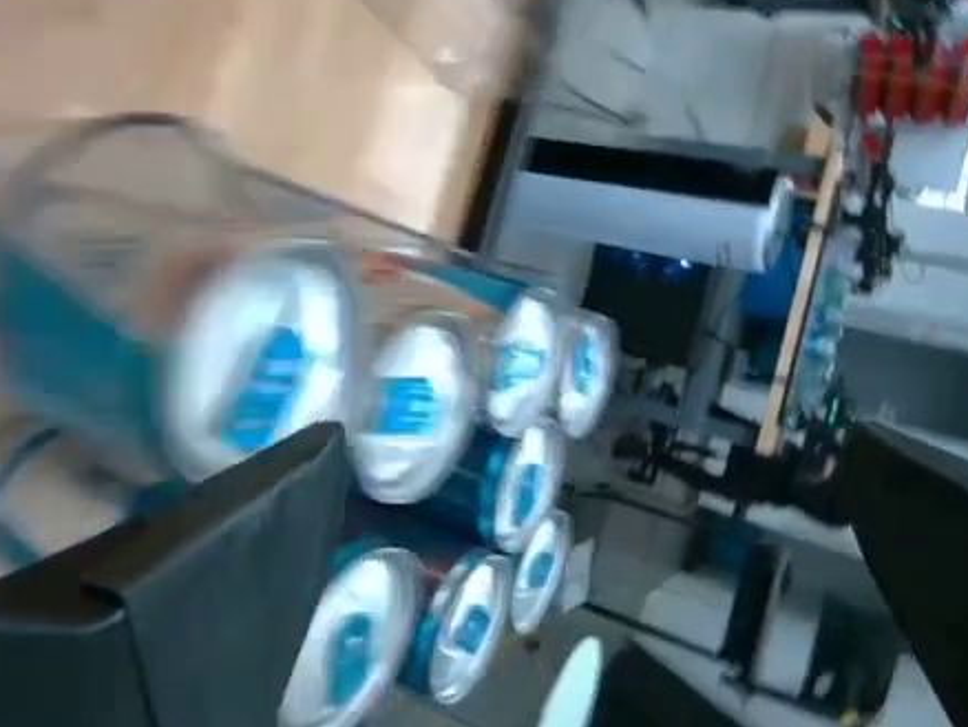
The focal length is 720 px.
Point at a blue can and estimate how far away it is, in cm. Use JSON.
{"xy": [491, 500], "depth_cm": 25.2}
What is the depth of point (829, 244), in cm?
310.1
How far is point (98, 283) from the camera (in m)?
0.13
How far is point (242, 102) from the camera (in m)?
0.28
